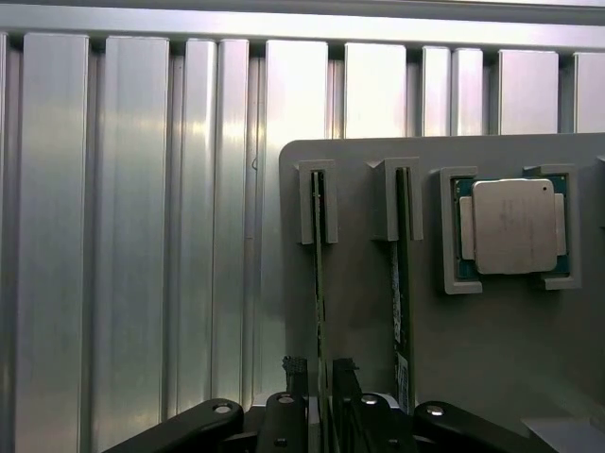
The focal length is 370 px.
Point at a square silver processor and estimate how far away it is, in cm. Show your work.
Location: (513, 209)
Opposite edges: (513, 180), (517, 273)
Apparent size = √((517 − 513)² + (273 − 180)²) = 93 px
Real size ≈ 4.2 cm
Depth = focal length × real size ÷ apparent size = 370 × 4.2 ÷ 93 = 16.7 cm
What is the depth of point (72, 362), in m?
0.180
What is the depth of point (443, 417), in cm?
9.6
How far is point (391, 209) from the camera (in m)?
0.156
